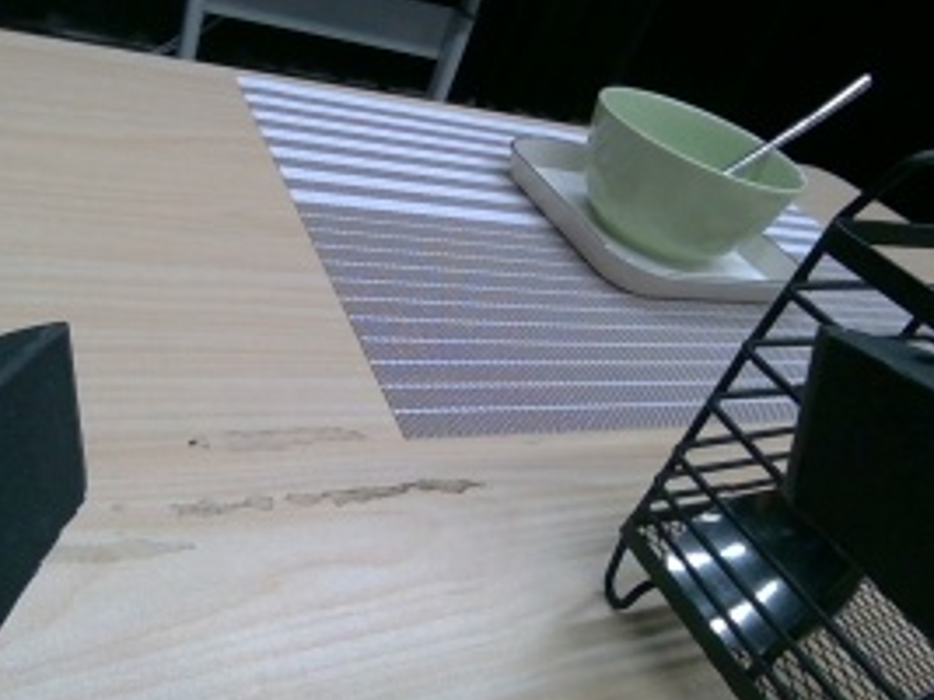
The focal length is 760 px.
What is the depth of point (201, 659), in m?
0.176
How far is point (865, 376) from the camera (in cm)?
8.0
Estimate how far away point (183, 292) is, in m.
0.285
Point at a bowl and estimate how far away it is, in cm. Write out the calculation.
Position in the image: (680, 208)
Endpoints: (589, 138), (767, 227)
Span in pixels = √((767 - 589)² + (227 - 138)²) = 199 px
Real span ≈ 10.4 cm
Distance from the camera = focal length · real span / span in pixels = 760 · 10.4 / 199 = 39.7 cm
